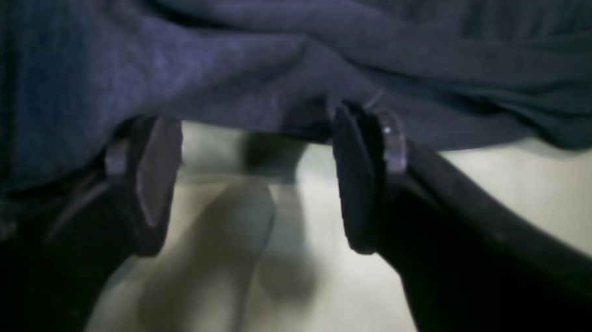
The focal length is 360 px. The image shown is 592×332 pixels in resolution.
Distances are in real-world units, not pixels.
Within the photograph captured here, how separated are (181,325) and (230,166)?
0.172ft

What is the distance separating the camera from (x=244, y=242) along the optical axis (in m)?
0.122

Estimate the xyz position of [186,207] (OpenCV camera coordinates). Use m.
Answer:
(-0.035, 0.013, 0.112)

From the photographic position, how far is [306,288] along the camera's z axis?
0.134 metres

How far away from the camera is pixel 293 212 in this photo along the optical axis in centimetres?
13.2

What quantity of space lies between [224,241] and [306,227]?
0.032 meters

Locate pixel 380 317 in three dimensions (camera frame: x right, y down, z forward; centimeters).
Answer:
(3.4, 6.2, 15.3)

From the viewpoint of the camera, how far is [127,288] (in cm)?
10.2

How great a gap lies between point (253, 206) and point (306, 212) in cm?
2.2

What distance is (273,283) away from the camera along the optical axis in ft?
0.418

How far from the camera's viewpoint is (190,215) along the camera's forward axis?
113mm

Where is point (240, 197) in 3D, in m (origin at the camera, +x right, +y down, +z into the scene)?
(-0.020, 0.011, 0.122)

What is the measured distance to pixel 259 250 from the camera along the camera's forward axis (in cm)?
12.5

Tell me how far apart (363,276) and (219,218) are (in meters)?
0.067

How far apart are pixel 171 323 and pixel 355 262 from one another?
0.074 metres

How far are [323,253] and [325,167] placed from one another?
33mm

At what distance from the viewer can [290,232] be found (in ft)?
0.432

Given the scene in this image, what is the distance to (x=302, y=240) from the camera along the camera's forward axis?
0.441 feet
